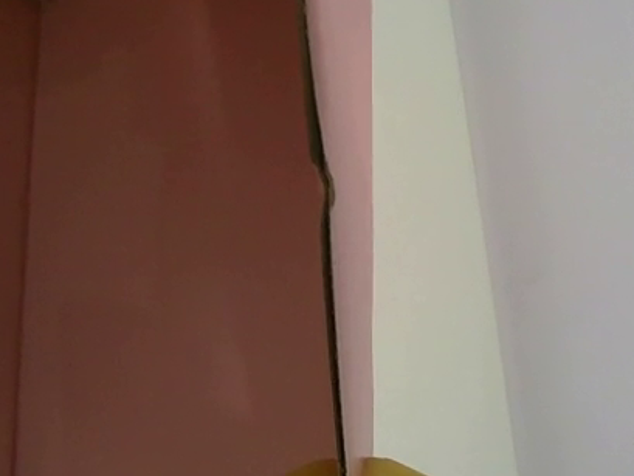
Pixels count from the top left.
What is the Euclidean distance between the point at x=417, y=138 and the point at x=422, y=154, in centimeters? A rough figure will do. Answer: 1
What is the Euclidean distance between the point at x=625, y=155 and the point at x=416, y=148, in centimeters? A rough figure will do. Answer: 17
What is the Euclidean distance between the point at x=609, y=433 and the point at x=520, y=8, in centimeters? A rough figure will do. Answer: 34
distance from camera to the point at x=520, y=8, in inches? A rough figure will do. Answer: 18
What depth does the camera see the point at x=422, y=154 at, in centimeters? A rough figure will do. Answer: 37
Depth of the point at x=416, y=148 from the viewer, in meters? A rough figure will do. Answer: 0.37
